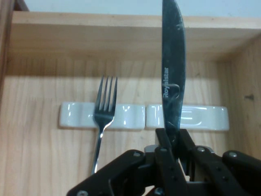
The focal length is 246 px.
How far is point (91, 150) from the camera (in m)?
0.332
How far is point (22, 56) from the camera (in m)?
0.357
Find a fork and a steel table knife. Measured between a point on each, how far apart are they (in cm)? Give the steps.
Fork: at (102, 118), depth ≈ 33.1 cm
Steel table knife: at (173, 69), depth ≈ 17.0 cm
Offset in the image plane ≈ 8.2 cm
Depth offset = 33.1 - 17.0 = 16.1 cm
Distance = √(offset in the image plane² + depth offset²) = √(8.2² + 16.1²) = 18.1 cm
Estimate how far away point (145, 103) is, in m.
0.356
